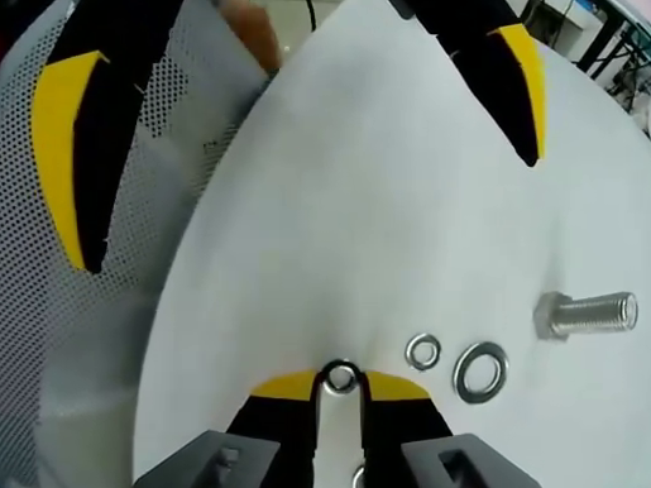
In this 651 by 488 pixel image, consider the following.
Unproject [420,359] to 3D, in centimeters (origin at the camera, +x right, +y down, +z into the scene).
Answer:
(4.8, 5.9, 12.1)

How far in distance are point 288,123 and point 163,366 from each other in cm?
17.2

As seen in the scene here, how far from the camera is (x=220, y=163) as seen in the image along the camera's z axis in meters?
0.16

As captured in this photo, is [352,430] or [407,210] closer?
[352,430]

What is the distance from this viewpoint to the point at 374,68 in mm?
177

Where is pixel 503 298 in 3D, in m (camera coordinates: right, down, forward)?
(0.102, 0.031, 0.127)

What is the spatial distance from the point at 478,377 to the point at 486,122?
175mm

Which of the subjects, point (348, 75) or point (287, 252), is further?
point (348, 75)

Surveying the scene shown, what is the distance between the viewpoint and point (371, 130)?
0.16 meters

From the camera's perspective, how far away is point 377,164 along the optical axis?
15.2cm

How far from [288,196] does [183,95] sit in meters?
0.10

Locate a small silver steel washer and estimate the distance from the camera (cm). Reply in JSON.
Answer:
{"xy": [343, 374], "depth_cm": 12.1}

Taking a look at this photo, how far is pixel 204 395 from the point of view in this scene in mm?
120

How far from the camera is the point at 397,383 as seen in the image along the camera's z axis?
0.291 feet

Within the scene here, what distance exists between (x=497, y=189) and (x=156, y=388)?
0.815 ft

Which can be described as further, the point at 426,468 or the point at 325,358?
the point at 325,358

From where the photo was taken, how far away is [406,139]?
15.6cm

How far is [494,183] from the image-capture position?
5.74 inches
